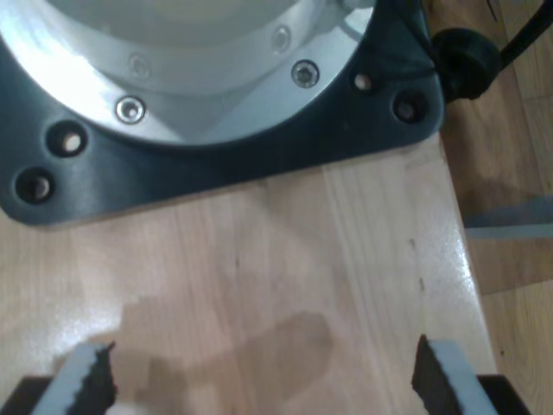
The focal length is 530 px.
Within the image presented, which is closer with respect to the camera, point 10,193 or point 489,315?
point 10,193

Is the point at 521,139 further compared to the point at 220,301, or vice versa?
the point at 521,139

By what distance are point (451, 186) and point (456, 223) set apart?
0.042ft

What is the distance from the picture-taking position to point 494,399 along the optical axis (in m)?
0.110

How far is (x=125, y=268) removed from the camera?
0.562 ft

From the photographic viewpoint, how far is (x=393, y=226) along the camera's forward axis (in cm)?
18.0

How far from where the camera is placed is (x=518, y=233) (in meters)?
0.547

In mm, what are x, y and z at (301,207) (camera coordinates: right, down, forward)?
(8, -1, 177)

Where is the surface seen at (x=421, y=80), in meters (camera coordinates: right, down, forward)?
(0.048, -0.044, 0.178)

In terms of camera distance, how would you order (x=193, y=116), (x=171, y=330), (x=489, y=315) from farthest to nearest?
(x=489, y=315) > (x=171, y=330) > (x=193, y=116)

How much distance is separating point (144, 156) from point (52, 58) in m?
0.038

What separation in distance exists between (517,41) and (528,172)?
0.783 metres

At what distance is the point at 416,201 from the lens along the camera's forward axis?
0.594 ft

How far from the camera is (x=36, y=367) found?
6.60 inches

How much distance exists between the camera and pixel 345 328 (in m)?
0.176

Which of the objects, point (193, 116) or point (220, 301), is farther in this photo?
point (220, 301)

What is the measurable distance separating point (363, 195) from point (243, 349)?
0.065 meters

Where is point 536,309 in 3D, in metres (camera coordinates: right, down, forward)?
(0.482, 0.184, 0.992)

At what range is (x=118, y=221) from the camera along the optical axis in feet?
0.564

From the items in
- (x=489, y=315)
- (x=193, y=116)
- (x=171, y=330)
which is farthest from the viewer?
(x=489, y=315)

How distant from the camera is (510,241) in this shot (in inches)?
39.08

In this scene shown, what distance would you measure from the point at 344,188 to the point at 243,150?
0.040m

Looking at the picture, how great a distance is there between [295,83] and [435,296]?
0.086 m
